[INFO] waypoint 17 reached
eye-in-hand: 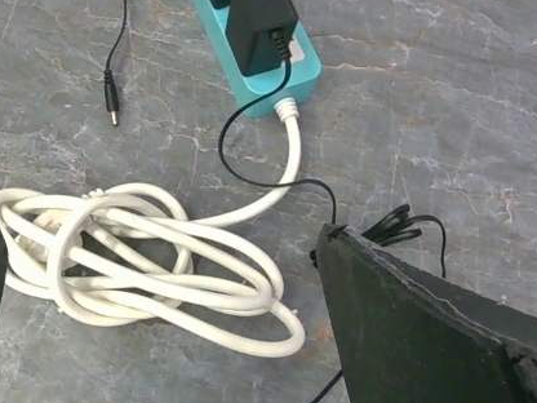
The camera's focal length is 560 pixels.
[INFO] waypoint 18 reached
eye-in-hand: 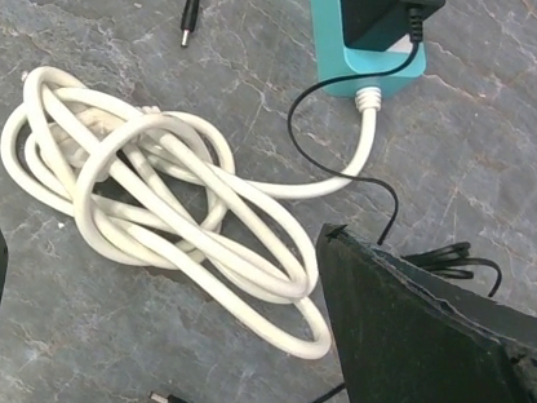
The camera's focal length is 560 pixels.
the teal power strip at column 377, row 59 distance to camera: 30.4 centimeters
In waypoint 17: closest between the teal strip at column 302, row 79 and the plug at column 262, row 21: The plug
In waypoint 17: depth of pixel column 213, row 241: 32.9 centimeters
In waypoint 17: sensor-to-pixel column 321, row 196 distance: 35.2 centimeters
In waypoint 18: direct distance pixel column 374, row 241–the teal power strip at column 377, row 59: 9.8 centimeters
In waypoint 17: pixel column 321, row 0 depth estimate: 39.4 centimeters
